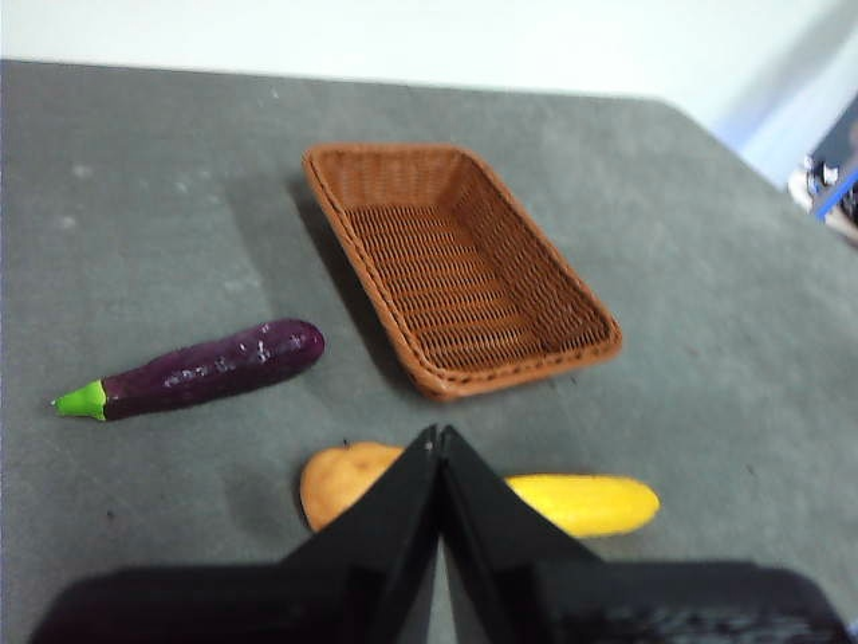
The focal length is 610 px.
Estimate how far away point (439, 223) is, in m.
0.641
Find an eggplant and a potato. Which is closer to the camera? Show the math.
Eggplant: at (203, 369), depth ≈ 39.6 cm
Potato: at (346, 480), depth ≈ 35.0 cm
Comparison: 35.0 < 39.6
Closer to the camera: potato
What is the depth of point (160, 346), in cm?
44.1
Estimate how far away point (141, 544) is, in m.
0.345
